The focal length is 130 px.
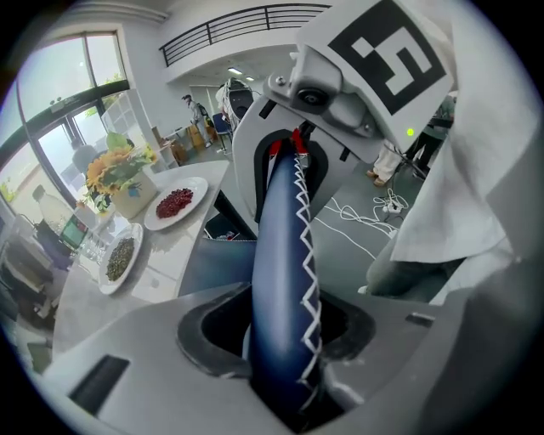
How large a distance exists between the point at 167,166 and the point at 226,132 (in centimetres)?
134.0

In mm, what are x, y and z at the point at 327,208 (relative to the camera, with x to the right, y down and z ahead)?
(522, -92, 1184)

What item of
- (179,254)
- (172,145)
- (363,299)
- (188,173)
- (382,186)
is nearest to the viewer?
(363,299)

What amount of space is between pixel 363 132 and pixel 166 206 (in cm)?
31.5

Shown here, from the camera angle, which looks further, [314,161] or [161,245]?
[161,245]

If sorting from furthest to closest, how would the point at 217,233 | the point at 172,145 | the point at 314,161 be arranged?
the point at 172,145, the point at 217,233, the point at 314,161

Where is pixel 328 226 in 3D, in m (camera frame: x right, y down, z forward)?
(0.474, 0.073, 1.057)

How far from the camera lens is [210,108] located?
11.472 feet

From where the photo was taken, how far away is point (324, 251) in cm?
92.3

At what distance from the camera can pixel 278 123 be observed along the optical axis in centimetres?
8.1

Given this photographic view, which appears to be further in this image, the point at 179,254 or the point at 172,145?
the point at 172,145

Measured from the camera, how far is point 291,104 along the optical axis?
0.228 ft

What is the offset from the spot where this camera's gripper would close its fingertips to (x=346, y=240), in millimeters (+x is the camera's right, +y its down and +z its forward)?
(581, 125, 842)

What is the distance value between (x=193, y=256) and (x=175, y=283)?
0.044m

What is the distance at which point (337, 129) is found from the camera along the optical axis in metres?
0.078

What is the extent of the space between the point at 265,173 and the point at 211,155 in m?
3.238

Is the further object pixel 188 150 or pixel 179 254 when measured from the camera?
pixel 188 150

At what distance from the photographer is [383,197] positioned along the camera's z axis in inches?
46.55

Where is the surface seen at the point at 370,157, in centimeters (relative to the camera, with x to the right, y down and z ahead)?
(8.0, -5.0, 8.6)

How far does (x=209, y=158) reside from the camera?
2.516 m

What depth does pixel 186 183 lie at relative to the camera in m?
0.270

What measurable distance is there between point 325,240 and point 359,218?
42.7cm

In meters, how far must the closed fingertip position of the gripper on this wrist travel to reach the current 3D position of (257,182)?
0.088

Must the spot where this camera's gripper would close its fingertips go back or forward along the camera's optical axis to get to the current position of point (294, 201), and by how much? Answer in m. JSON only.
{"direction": "back", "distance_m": 0.032}

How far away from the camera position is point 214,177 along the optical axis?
28.3 centimetres

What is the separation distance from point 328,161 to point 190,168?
0.418 m

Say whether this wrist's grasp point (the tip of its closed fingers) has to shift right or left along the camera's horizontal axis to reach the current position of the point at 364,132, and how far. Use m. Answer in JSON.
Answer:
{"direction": "right", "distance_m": 0.058}
